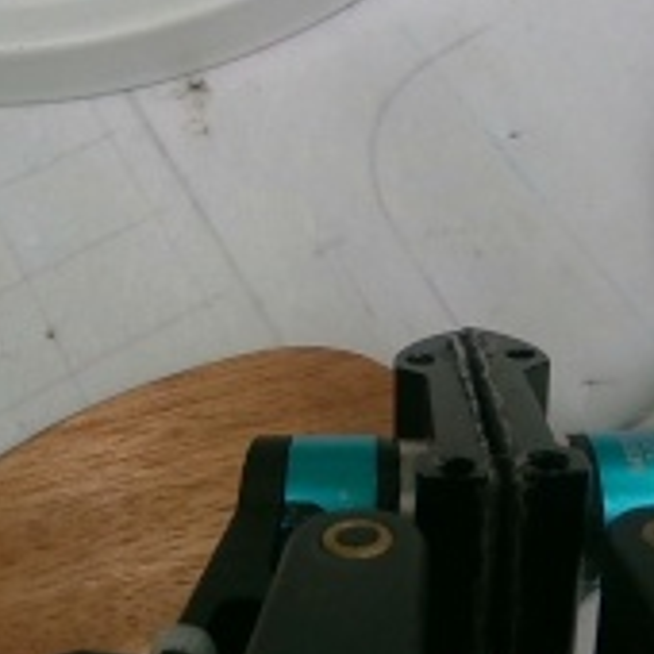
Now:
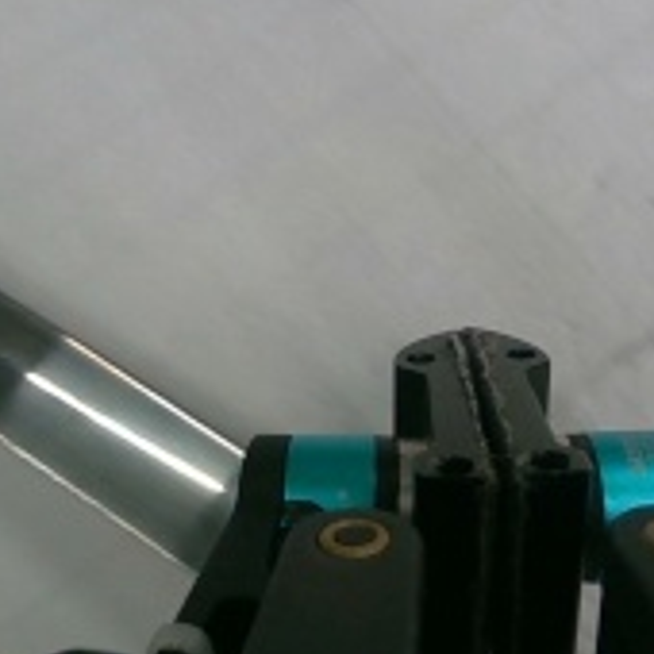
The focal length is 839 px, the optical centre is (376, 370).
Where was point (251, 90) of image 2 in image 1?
out of view
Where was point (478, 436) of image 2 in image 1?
on the gripper
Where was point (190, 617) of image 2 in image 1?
on the gripper
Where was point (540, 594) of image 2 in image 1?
on the gripper
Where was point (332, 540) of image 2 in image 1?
on the gripper
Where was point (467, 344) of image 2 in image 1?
on the gripper
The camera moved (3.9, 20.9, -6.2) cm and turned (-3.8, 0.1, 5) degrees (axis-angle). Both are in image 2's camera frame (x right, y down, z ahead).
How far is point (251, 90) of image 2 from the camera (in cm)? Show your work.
In image 1: out of view, so can't triangulate
Depth by eye ≈ 13.7 cm
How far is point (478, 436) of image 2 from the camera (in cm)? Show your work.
In image 1: it moves with the camera, so can't triangulate
Depth by eye ≈ 7.9 cm
